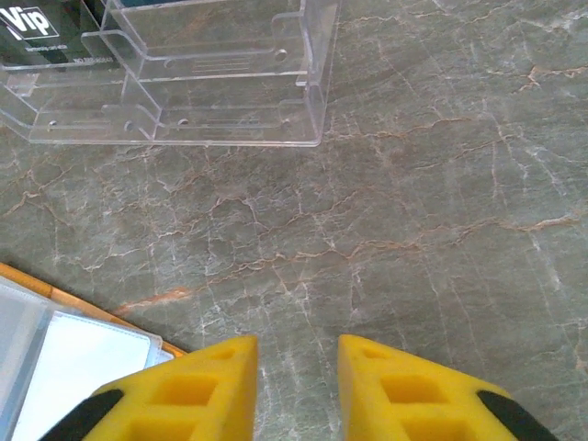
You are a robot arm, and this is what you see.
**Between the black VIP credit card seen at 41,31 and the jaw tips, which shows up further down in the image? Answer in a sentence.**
The jaw tips are further down in the image.

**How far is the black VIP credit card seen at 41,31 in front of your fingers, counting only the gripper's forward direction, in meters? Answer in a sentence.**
Depth-wise, along the approach, the black VIP credit card seen at 41,31 lies in front of the fingers by 0.144 m.

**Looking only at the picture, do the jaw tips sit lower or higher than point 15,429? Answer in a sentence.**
In the picture, the jaw tips appear higher than point 15,429.

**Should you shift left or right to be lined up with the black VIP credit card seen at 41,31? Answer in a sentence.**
The side of the gripper that the black VIP credit card seen at 41,31 is on is the left.

